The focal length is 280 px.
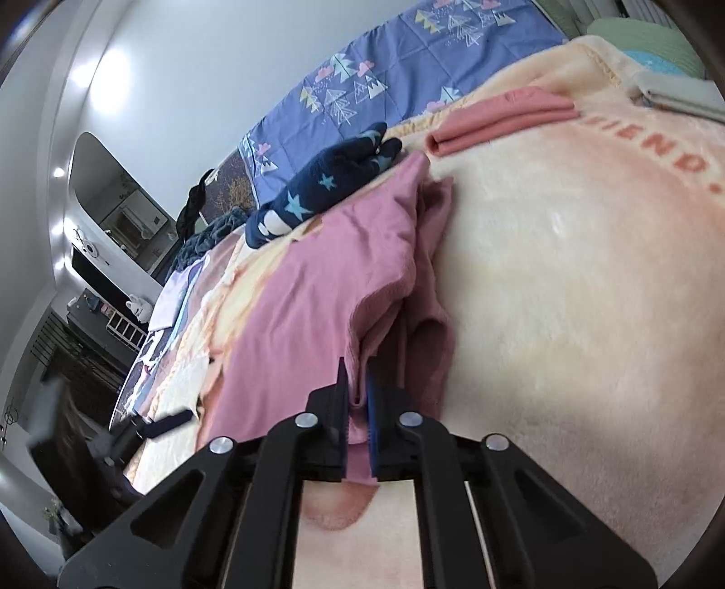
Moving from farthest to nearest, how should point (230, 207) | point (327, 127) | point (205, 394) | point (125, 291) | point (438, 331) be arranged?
point (125, 291) > point (230, 207) > point (327, 127) > point (205, 394) > point (438, 331)

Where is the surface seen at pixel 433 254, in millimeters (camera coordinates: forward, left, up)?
(190, -53, 25)

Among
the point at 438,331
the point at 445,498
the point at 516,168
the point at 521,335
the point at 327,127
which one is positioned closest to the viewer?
the point at 445,498

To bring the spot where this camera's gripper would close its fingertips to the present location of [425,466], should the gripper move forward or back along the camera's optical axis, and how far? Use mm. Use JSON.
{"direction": "back", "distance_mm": 73}

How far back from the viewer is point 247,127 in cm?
118.4

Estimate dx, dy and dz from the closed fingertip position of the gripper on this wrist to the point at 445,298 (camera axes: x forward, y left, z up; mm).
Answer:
(33, -52, 32)

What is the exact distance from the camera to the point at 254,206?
49.68 inches

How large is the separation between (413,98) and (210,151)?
1204 millimetres

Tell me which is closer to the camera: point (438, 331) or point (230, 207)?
point (438, 331)

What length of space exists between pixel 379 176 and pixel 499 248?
0.286 m

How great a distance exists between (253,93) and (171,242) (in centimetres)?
280.7

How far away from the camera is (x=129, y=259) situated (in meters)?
2.297

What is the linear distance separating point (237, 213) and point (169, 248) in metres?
2.450

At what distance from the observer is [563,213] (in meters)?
0.136

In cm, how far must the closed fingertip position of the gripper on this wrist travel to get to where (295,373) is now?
5.8

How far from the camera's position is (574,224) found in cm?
12.6

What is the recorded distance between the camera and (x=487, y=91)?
16.28 inches

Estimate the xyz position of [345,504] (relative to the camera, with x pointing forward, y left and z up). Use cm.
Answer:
(12.0, 0.7, -11.9)

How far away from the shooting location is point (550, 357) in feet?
0.326

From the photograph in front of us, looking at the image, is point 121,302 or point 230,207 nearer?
point 230,207

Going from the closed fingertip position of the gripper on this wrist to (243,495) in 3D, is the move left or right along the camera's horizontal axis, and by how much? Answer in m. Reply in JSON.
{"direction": "left", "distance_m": 0.033}

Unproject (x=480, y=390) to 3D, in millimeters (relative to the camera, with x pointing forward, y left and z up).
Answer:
(113, -57, -46)

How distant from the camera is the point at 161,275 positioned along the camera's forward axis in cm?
263.4

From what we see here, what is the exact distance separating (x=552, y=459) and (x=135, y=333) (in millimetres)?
4631

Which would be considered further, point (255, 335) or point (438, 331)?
point (255, 335)

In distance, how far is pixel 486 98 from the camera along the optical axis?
0.391 metres

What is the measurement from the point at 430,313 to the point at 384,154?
0.374 m
